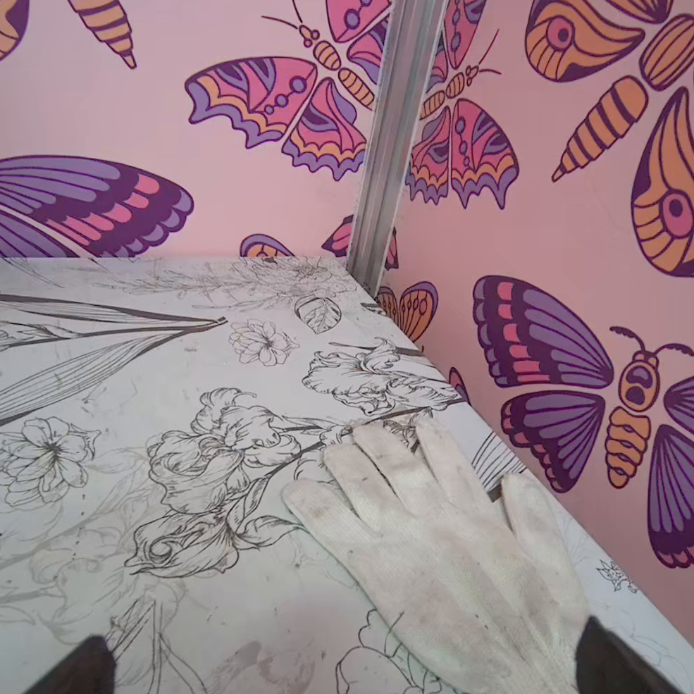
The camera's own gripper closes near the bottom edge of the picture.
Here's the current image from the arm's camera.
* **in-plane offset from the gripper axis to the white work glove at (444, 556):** 5.2 cm right / 10.4 cm down
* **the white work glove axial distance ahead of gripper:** 13.4 cm
